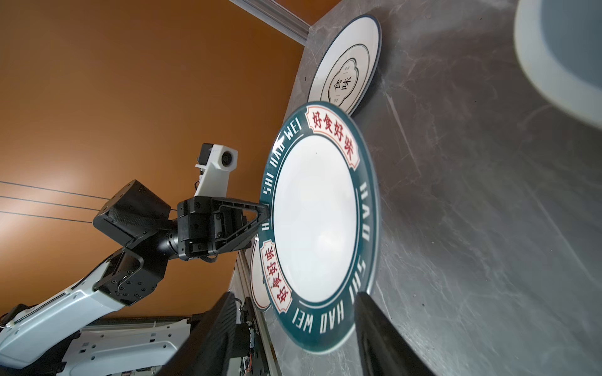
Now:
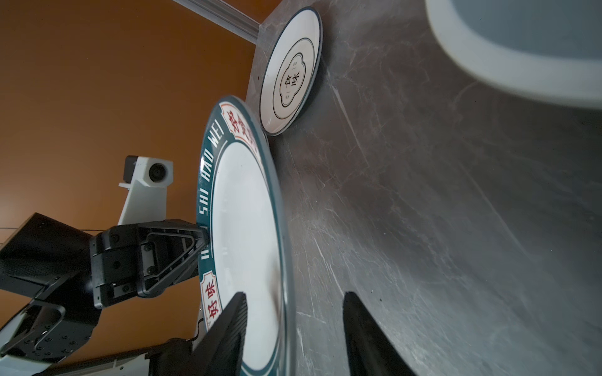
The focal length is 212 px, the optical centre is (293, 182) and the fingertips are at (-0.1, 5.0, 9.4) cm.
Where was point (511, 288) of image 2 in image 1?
[572, 311]
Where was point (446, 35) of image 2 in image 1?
[535, 68]
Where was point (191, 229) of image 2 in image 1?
[255, 205]
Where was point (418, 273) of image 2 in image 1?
[467, 285]
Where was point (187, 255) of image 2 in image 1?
[250, 225]
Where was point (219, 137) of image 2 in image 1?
[295, 131]
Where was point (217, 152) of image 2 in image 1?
[290, 143]
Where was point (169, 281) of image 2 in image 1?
[232, 246]
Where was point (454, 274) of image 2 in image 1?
[507, 290]
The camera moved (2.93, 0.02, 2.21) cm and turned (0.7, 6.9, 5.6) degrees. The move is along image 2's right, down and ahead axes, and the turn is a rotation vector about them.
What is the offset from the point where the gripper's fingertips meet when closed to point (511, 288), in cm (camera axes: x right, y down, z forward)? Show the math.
In image 1: (572, 311)
Lens distortion: small, but non-square pixels can throw off triangulation
Depth ≈ 12.5 cm
Right of the camera ≈ 12.9 cm
Down from the camera ≈ 5.9 cm
Offset = (right, down, depth) - fingertips = (12.9, 5.9, 12.5) - (-0.1, 5.0, 9.4) = (13.0, 0.9, 3.1) cm
Between the fingers? no
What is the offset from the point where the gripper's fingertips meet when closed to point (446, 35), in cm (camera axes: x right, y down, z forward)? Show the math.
In image 1: (535, 68)
Lens distortion: small
Without the rotation = (535, 68) rotated by (-0.7, -6.9, -5.6) degrees = (472, 65)
Shift in y = 65 - 35 = 30 px
Pixels from centre = 65 - 182 = -117 px
Depth = (focal length * move down - pixels from centre * move ahead) / shift = (212 * 0.02 - (-117) * 2.21) / 30 = (4.24 - (-258.57)) / 30 = 262.81 / 30 = 8.8 cm
Right of the camera ≈ 6.4 cm
Down from the camera ≈ -5.7 cm
Offset = (right, down, depth) - fingertips = (6.4, -5.7, 8.8) - (-0.1, 5.0, 9.4) = (6.5, -10.7, -0.6) cm
Between the fingers? no
